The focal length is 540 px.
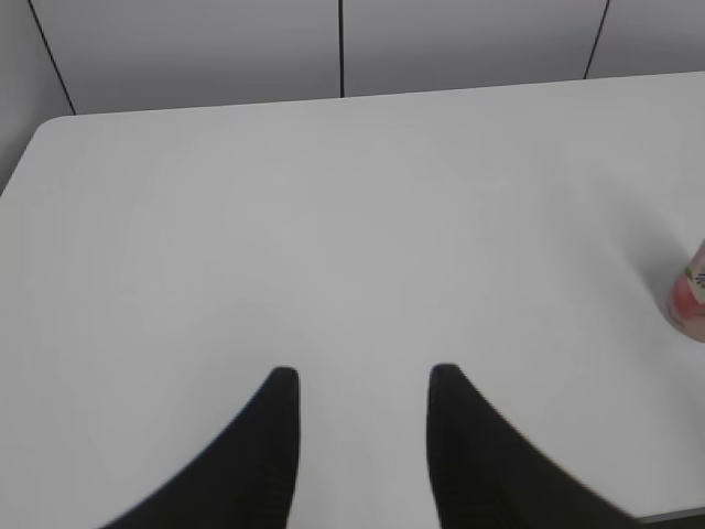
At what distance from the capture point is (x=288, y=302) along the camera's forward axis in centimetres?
46.6

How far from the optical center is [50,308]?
0.46 meters

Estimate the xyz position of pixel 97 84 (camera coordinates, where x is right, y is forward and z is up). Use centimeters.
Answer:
(-34.0, 72.8, 21.6)

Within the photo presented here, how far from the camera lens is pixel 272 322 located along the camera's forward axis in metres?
0.45

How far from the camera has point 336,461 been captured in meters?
0.36

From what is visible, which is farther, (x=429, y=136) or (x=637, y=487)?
(x=429, y=136)

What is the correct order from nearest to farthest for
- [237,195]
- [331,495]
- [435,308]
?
[331,495], [435,308], [237,195]

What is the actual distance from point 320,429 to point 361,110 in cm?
44.0

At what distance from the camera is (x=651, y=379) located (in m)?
0.41

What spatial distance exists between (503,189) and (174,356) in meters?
0.37

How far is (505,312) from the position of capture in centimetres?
45.7

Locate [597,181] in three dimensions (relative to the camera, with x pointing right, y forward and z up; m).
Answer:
(0.265, 0.591, 0.070)

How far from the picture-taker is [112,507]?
0.34 metres

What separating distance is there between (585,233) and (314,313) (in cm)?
27.8

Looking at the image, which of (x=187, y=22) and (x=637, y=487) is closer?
(x=637, y=487)

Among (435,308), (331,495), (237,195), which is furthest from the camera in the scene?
(237,195)

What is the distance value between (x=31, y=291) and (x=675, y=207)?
0.62m

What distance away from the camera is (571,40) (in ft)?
2.56

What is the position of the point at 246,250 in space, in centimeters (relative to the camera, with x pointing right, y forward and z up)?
(-10.1, 51.2, -0.4)

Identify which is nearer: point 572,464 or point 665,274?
point 572,464

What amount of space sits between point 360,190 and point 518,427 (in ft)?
0.96

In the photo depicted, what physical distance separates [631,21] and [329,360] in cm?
68.1

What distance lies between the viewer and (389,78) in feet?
2.57
